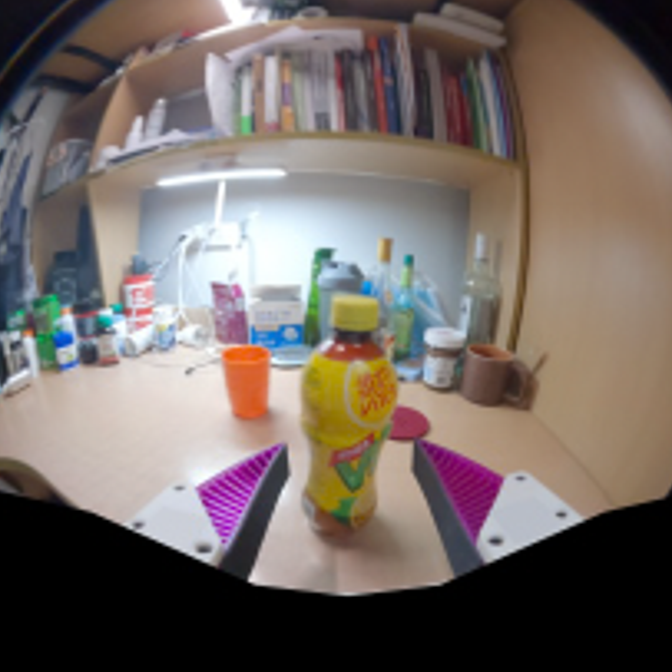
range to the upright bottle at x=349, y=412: 170 mm.
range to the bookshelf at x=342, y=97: 425 mm.
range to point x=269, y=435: 373 mm.
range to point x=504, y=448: 340 mm.
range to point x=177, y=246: 730 mm.
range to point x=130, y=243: 681 mm.
